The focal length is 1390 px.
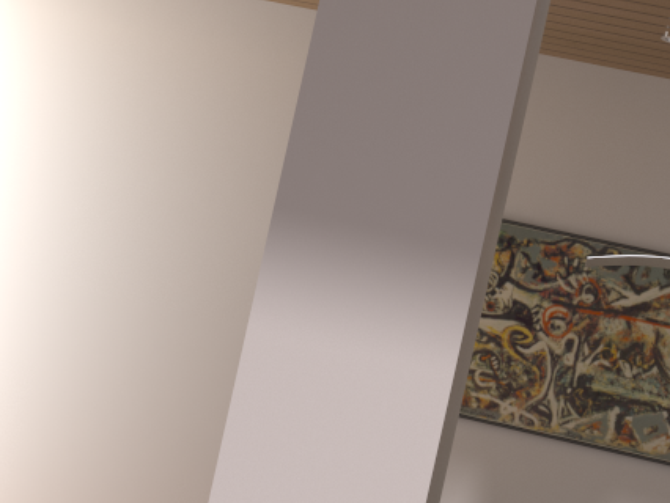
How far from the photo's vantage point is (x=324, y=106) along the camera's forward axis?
2632 millimetres

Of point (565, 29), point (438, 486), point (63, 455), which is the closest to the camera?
point (438, 486)

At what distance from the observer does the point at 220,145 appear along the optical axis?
5.70 m

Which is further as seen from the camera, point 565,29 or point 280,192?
point 565,29

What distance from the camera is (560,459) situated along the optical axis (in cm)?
540

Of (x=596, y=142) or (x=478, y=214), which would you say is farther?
(x=596, y=142)

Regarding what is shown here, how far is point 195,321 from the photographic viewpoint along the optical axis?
18.6ft

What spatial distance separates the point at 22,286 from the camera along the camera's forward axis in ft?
19.0

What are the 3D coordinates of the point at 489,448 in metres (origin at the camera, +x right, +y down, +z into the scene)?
(0.61, 0.78, 5.45)

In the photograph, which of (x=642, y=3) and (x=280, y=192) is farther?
(x=642, y=3)

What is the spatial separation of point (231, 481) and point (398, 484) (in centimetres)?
32

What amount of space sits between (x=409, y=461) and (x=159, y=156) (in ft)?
11.1

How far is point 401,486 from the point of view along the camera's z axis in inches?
101

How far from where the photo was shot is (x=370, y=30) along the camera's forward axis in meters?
2.63

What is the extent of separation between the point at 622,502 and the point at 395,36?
322 centimetres

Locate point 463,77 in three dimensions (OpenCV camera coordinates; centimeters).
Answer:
(24, -32, 259)

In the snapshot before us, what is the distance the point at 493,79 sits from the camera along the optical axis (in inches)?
102

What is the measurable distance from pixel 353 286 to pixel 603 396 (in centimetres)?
299

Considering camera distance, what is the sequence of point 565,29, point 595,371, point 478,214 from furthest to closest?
point 595,371
point 565,29
point 478,214

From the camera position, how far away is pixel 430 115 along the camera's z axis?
2599 mm

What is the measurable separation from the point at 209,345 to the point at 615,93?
6.24 feet

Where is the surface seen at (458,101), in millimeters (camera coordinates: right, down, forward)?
(230, -278, 2592)

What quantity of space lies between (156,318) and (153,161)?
642 mm
